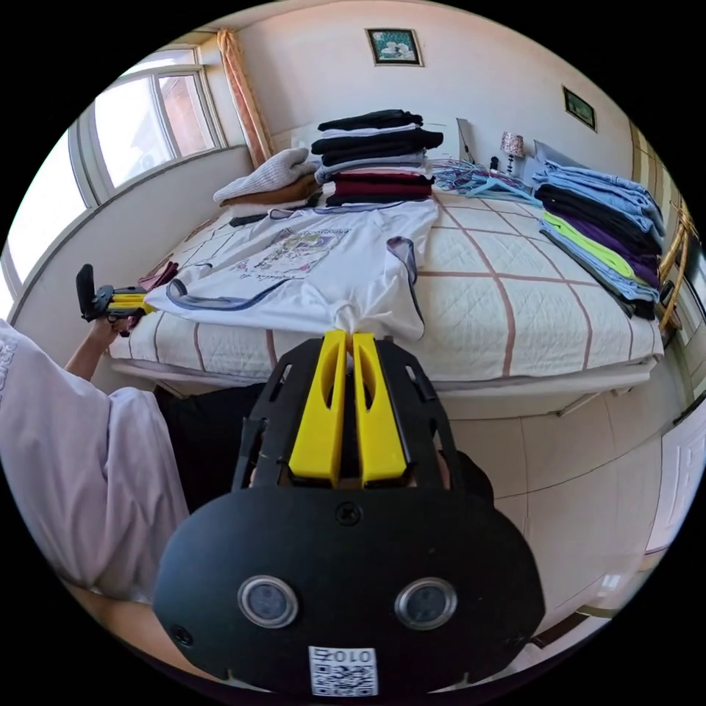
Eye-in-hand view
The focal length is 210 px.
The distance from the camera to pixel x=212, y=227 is 77.7 centimetres.
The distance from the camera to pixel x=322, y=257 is 34.0 centimetres.
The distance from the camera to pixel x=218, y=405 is 26.4 centimetres.
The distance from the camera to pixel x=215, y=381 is 37.4 centimetres.
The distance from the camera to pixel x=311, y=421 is 7.2 centimetres.
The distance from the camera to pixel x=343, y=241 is 36.6 centimetres.
